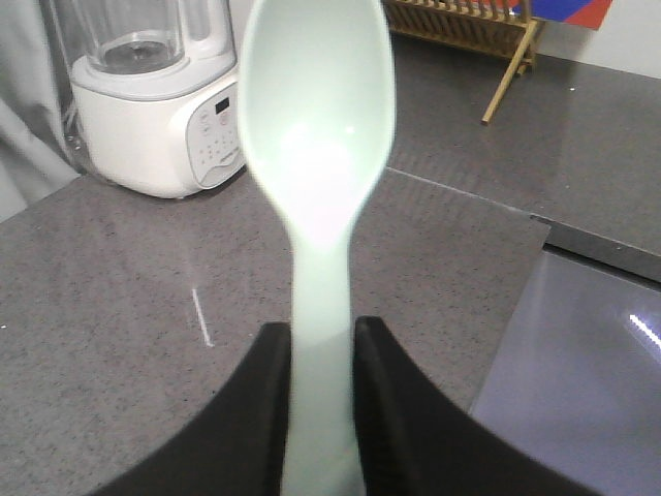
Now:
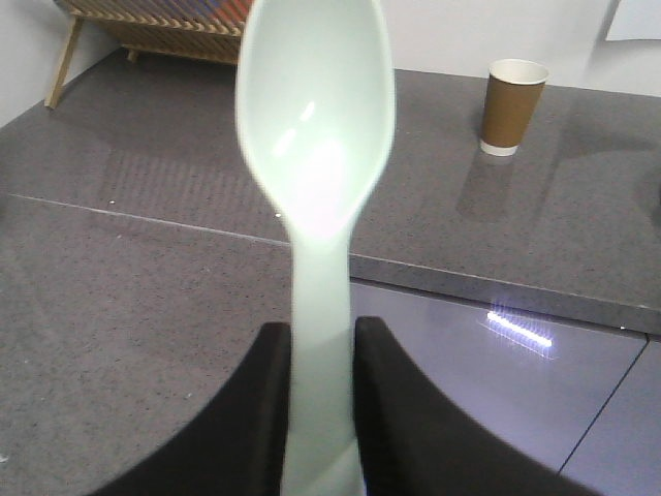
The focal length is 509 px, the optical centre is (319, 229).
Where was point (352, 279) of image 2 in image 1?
[558, 252]
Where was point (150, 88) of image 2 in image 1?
hidden
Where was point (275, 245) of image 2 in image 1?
[493, 205]
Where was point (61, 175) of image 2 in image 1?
hidden
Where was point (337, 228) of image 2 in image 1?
moved
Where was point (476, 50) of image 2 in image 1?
out of view
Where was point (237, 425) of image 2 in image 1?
on the gripper
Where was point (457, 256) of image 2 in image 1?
out of view
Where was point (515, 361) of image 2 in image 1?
out of view
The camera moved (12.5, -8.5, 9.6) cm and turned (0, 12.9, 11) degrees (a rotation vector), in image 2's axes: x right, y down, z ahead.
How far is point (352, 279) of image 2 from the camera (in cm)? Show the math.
In image 1: (558, 252)
Lens distortion: small
Corrected for the turn = (558, 252) rotated by (0, -12.9, -11) degrees = (430, 218)
Shift in x = 430 − 352 = 78 px
Pixels from centre = 430 − 319 = 111 px
Depth = (focal length × move right − pixels from centre × move ahead) / shift = (509 × 12.5 − 111 × 9.6) / 78 = (6362.5 − 1065.6) / 78 = 5296.9 / 78 = 67.9 cm
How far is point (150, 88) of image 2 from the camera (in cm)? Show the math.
In image 1: hidden, so can't triangulate
Depth by eye ≈ 102.1 cm
